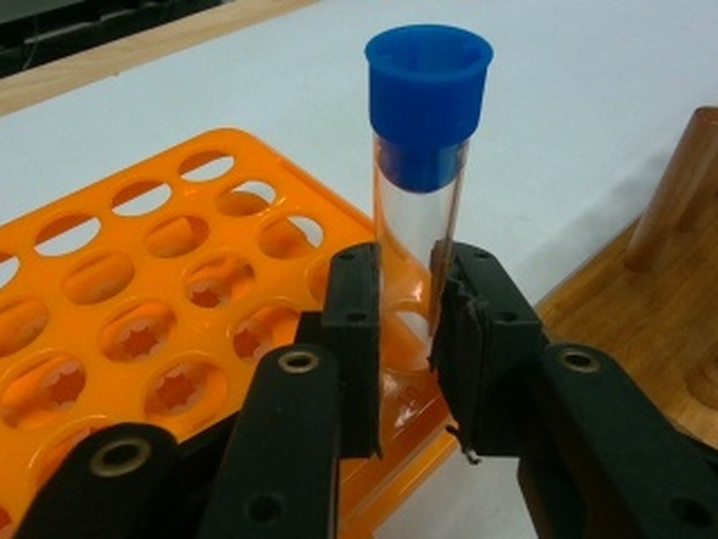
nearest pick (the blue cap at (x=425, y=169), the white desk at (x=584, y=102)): The blue cap
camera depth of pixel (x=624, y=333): 15 cm
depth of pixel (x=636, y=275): 16 cm
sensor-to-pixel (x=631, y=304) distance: 16 cm
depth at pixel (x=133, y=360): 11 cm
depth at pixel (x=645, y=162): 23 cm
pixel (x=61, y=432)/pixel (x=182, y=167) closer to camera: Pixel (x=61, y=432)
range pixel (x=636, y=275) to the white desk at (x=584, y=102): 14 cm
